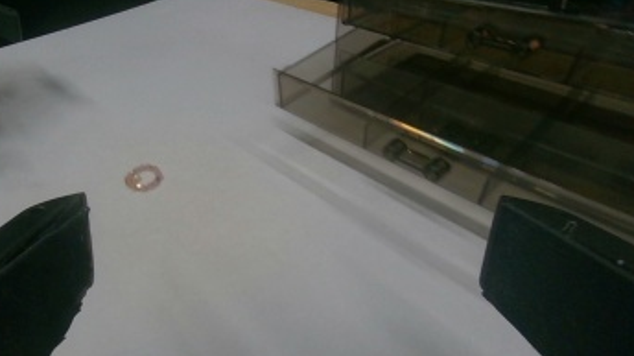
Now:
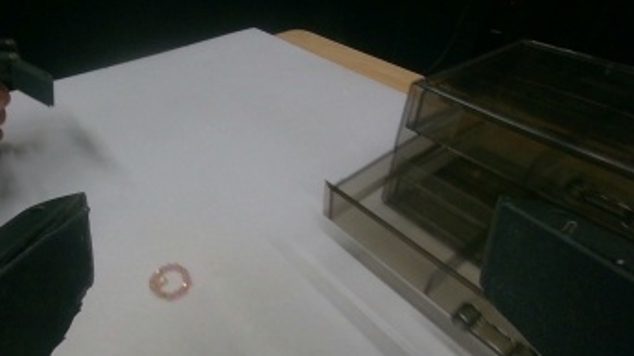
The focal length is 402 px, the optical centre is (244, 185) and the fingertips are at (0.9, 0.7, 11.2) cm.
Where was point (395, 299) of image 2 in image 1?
[344, 170]
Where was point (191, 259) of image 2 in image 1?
[160, 159]
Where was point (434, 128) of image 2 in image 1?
[369, 22]
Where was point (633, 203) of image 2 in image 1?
[519, 38]
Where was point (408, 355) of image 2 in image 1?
[355, 205]
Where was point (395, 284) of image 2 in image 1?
[345, 160]
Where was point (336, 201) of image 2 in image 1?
[285, 85]
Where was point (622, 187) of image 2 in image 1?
[513, 27]
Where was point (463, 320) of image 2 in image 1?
[392, 150]
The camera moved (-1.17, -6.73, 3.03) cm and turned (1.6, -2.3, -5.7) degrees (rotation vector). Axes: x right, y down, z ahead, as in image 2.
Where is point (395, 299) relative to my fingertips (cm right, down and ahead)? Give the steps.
Same point in image 1: (344, 170)
Lens distortion: small
With the camera's turn undone = (344, 170) rotated by (-1.6, 2.3, 5.7) degrees = (362, 192)
Shift in y = 192 - 299 = -107 px
Pixels from centre = 192 - 185 = 7 px
Depth = (focal length * move down - pixels from centre * move ahead) / shift = (402 * (-6.73) - 7 * 3.03) / (-107) = (-2705.46 - 21.21) / (-107) = -2726.67 / (-107) = 25.5 cm
Right of the camera = (x - centre x) * depth / focal length = (395 - 244) * 25.5 / 402 = 9.6 cm
Down from the camera = (y - centre y) * depth / focal length = (299 - 185) * 25.5 / 402 = 7.2 cm
Offset = (right, down, depth) - fingertips = (9.6, 7.2, 25.5) - (0.9, 0.7, 11.2) = (8.7, 6.5, 14.3) cm
Between the fingers? no
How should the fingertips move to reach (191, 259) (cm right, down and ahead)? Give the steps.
Same point in image 1: (160, 159)
Lens distortion: small
With the camera's turn undone = (160, 159) rotated by (-1.6, 2.3, 5.7) degrees = (179, 163)
Shift in y = 163 - 259 = -96 px
Pixels from centre = 163 - 185 = -22 px
Depth = (focal length * move down - pixels from centre * move ahead) / shift = (402 * (-6.73) - (-22) * 3.03) / (-96) = (-2705.46 - (-66.66)) / (-96) = -2638.8 / (-96) = 27.5 cm
Right of the camera = (x - centre x) * depth / focal length = (191 - 244) * 27.5 / 402 = -3.6 cm
Down from the camera = (y - centre y) * depth / focal length = (259 - 185) * 27.5 / 402 = 5.1 cm
Offset = (right, down, depth) - fingertips = (-3.6, 5.1, 27.5) - (0.9, 0.7, 11.2) = (-4.5, 4.4, 16.3) cm
Between the fingers? no
